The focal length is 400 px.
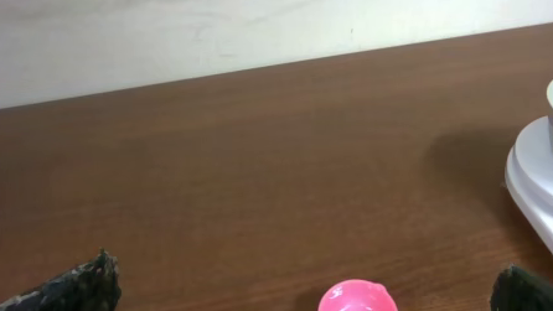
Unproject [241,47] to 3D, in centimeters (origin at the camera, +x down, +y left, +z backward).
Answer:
(-15.9, 5.1, -59.4)

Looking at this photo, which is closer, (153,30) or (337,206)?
(337,206)

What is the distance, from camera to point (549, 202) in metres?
0.26

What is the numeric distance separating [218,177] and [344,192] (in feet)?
0.41

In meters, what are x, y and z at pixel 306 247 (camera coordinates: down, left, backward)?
(0.070, -0.024, -0.309)

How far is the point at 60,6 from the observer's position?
21.67 inches

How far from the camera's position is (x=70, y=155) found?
481mm

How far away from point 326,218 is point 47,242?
0.24 metres

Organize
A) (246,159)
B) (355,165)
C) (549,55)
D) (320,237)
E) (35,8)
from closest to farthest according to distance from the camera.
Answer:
(320,237), (355,165), (246,159), (549,55), (35,8)

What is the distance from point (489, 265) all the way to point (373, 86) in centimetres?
29.2

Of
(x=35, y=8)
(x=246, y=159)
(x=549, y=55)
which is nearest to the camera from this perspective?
(x=246, y=159)

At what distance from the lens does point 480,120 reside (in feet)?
1.33

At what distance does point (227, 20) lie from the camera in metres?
0.57

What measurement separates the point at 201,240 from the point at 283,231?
2.62 inches

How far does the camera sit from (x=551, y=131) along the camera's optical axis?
27.6 cm

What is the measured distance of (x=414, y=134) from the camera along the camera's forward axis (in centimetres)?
40.7

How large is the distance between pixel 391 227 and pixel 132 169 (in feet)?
0.90

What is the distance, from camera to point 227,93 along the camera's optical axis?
55.2 cm

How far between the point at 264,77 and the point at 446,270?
38.6 centimetres

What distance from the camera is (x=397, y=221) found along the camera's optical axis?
314mm

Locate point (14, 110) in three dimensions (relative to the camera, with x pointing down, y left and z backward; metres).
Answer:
(-0.065, 0.377, -0.610)

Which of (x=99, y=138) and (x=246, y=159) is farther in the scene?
(x=99, y=138)

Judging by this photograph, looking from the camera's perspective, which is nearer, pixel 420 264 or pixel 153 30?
pixel 420 264
